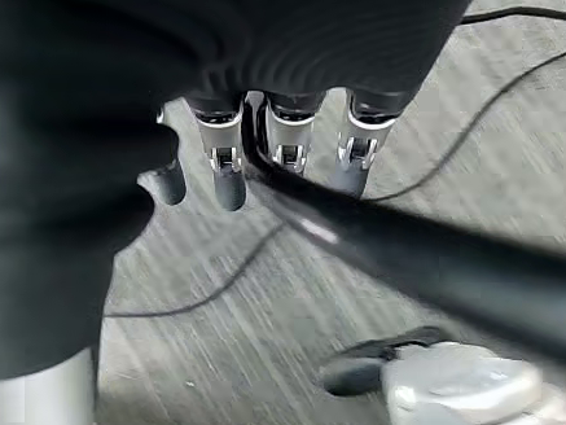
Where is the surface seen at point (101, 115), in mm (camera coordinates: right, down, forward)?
(-25, -13, 56)

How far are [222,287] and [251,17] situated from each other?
2.063 ft

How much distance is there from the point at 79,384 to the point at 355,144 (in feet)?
0.413

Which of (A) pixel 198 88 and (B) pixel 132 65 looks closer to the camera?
(B) pixel 132 65

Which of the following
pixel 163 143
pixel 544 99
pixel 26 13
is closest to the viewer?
pixel 26 13

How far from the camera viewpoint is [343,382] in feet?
1.926

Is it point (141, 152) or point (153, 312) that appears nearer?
point (141, 152)

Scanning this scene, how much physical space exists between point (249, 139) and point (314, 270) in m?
0.539

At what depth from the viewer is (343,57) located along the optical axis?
85 mm

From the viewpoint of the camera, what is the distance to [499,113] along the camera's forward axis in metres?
0.620

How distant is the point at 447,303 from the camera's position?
66mm

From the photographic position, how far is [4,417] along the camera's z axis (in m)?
0.061

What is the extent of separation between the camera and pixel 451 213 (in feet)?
2.052

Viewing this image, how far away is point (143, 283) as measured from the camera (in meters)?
0.692

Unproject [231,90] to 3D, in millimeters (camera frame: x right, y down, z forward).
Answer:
(-12, -27, 95)

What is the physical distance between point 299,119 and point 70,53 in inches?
4.01

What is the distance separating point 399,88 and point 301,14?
1.65 inches

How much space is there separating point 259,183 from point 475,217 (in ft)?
1.942

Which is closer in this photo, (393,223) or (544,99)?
(393,223)

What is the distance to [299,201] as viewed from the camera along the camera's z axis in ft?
0.285

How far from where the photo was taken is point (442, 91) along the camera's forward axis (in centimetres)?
62.9

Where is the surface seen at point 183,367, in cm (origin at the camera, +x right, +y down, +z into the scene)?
(-17.4, 27.0, 67.9)

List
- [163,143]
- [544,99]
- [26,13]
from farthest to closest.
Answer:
[544,99] > [163,143] > [26,13]
